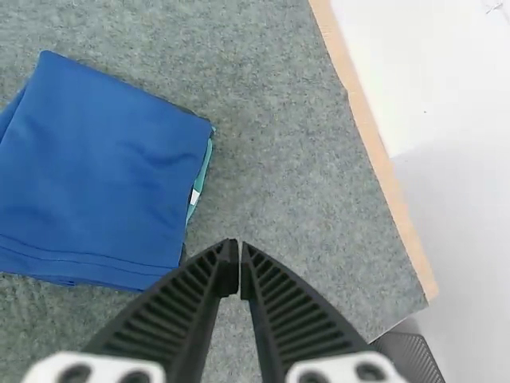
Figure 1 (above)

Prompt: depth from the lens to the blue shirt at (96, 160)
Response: 274 mm

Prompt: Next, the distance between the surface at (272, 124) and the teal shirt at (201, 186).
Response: 126 mm

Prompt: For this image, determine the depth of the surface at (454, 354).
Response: 804 mm

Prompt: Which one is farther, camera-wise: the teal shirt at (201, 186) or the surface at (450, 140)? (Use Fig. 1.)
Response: the surface at (450, 140)

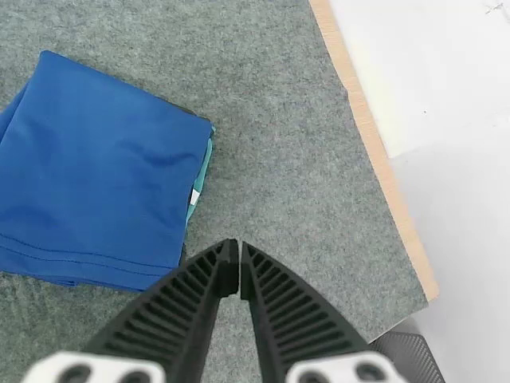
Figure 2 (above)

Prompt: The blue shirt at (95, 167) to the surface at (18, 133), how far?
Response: 56 mm

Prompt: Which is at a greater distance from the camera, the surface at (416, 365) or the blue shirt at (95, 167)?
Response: the surface at (416, 365)

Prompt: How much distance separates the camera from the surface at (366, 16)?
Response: 482 mm

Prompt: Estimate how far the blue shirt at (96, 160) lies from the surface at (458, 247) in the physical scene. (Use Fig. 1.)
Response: 610 mm

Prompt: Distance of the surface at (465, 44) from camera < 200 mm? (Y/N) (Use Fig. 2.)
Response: N

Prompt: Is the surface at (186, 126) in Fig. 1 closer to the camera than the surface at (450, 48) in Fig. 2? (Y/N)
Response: Y

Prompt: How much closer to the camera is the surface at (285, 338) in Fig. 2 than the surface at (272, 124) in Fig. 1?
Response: 334 mm

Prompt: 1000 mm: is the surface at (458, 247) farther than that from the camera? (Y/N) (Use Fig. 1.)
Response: N

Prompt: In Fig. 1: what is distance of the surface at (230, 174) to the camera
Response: 383 mm

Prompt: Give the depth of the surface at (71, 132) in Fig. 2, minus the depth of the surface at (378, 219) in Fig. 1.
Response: -185 mm

